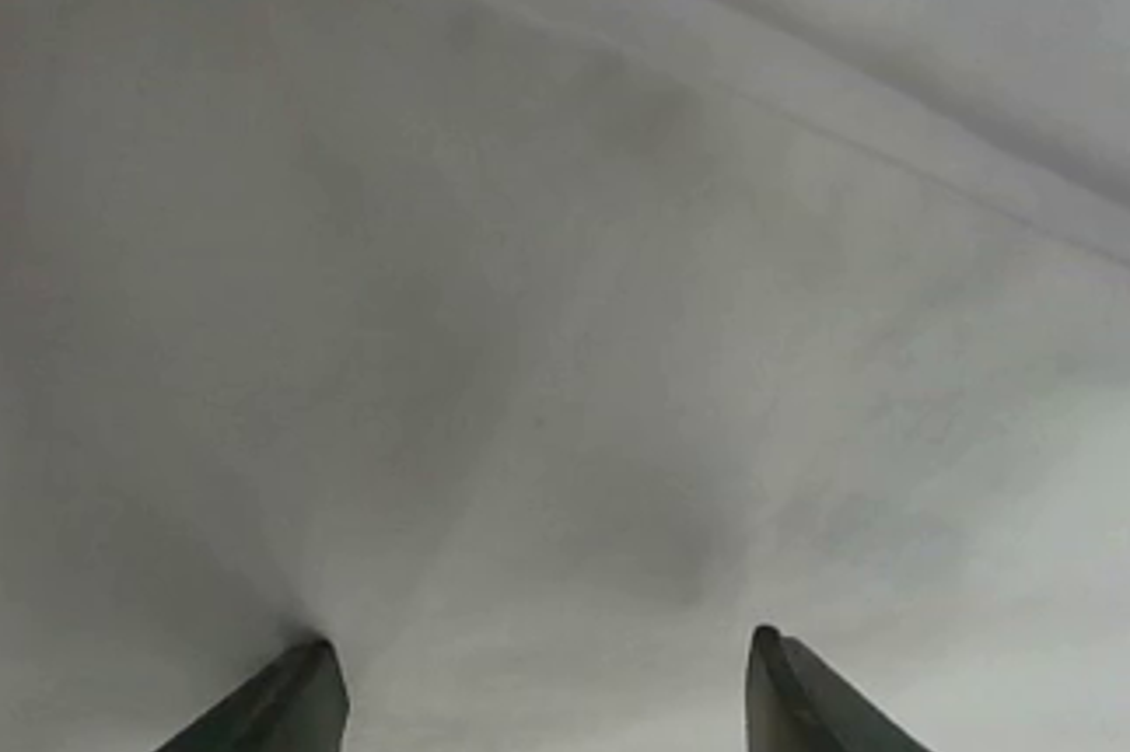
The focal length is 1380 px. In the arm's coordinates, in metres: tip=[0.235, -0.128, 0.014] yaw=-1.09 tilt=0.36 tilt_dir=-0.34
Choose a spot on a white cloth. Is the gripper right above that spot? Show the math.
White cloth: pixel (236, 239)
Where the gripper would land: (511, 621)
Gap right in the image: about -0.024 m
Gap up in the image: about 0.051 m
Image right, in the arm's axes = (cos(yaw), sin(yaw)) = (cos(-1.09), sin(-1.09)) = (0.462, -0.887)
Image up, in the arm's axes = (-sin(yaw), cos(yaw)) = (0.887, 0.462)
Move = gap right * image right + gap up * image up = -0.024 * (0.462, -0.887) + 0.051 * (0.887, 0.462) = (0.034, 0.045) m
Goal = tip + move = (0.235, -0.128) + (0.034, 0.045) = (0.269, -0.083) m
Length of the move = sqrt(0.034^2 + 0.045^2) = 0.056 m
Lined up (within 0.02 m)? 0.056 >= 0.02, so no
